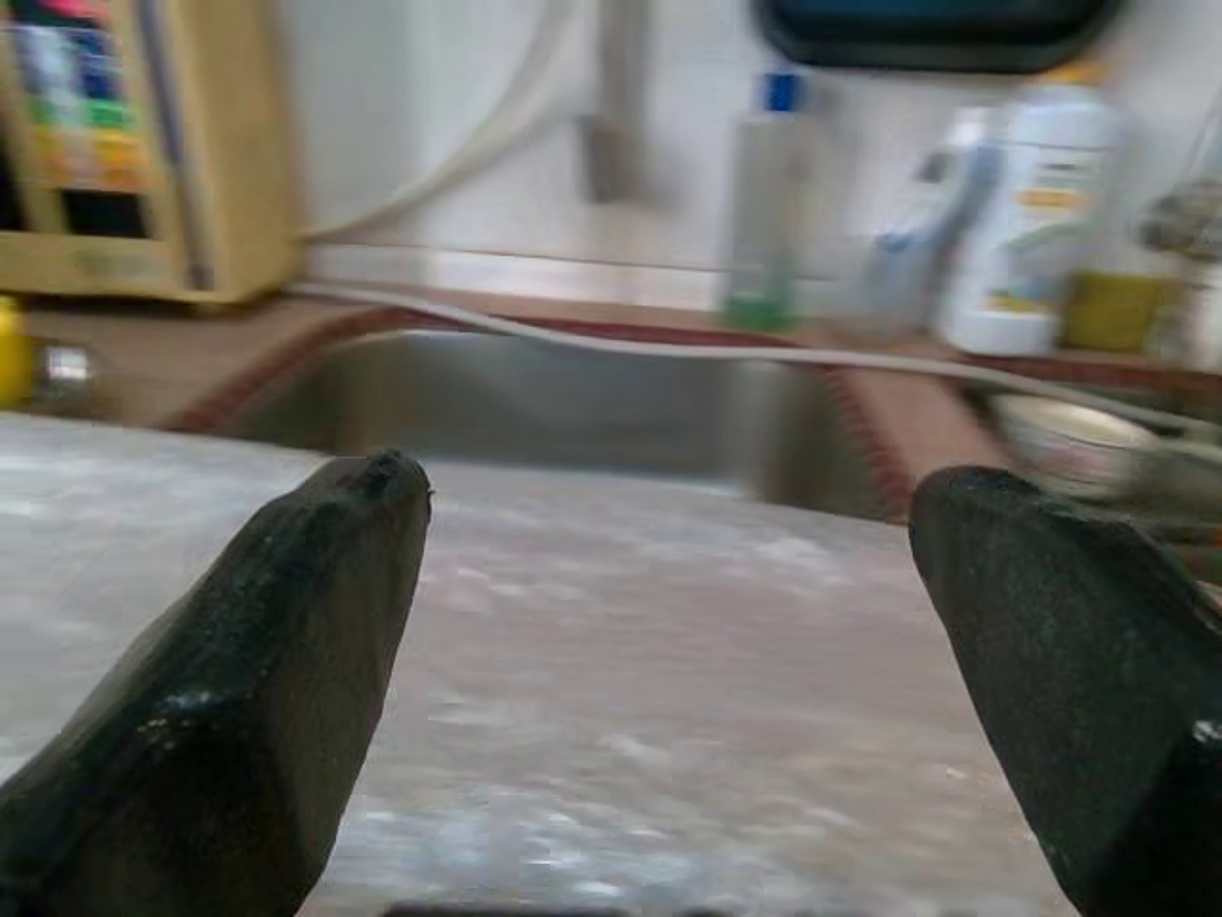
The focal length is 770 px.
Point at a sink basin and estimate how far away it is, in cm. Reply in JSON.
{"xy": [745, 428], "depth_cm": 63.8}
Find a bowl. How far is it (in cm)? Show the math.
Location: (1083, 453)
Opposite edges: (1005, 434), (1145, 469)
Size in the image = √((1145 − 1005)² + (469 − 434)²) = 144 px
Actual size ≈ 9.6 cm
Depth = focal length × actual size / size in the image = 770 × 9.6 / 144 = 51.3 cm
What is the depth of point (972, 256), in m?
0.61
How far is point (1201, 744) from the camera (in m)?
0.06
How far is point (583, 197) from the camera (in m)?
0.68
